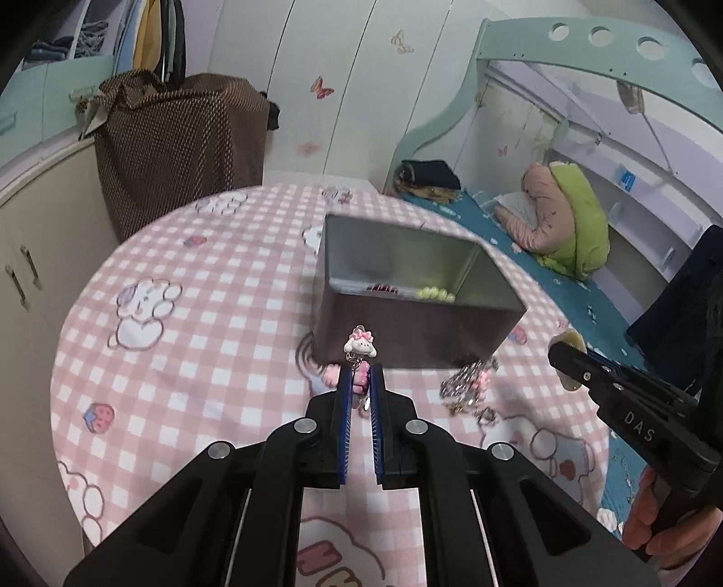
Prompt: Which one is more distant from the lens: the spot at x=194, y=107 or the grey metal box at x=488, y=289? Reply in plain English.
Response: As for the spot at x=194, y=107 and the grey metal box at x=488, y=289, the farther away is the spot at x=194, y=107.

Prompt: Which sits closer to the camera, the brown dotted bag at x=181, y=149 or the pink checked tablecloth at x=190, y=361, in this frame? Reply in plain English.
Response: Of the pink checked tablecloth at x=190, y=361 and the brown dotted bag at x=181, y=149, the one nearer the lens is the pink checked tablecloth.

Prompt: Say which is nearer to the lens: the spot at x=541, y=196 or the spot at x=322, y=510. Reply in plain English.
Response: Of the spot at x=541, y=196 and the spot at x=322, y=510, the one in front from the camera's view is the spot at x=322, y=510.

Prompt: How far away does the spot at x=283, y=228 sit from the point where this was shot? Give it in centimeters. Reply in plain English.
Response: Relative to the camera, the spot at x=283, y=228 sits at a depth of 30.8 cm.

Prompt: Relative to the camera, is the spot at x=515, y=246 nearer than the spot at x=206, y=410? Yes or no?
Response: No

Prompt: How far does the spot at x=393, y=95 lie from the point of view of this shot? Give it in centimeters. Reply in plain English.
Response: The range from the camera to the spot at x=393, y=95 is 121.7 cm.

